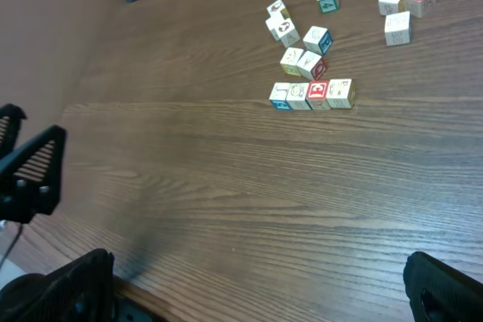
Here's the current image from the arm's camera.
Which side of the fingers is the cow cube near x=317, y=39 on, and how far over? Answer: right 76 mm
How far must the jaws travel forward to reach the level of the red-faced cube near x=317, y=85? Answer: 347 mm
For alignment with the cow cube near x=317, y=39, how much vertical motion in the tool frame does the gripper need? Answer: up 54 mm
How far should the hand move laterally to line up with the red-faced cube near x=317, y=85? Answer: right 70 mm
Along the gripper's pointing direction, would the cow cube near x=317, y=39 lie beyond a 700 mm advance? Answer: nope
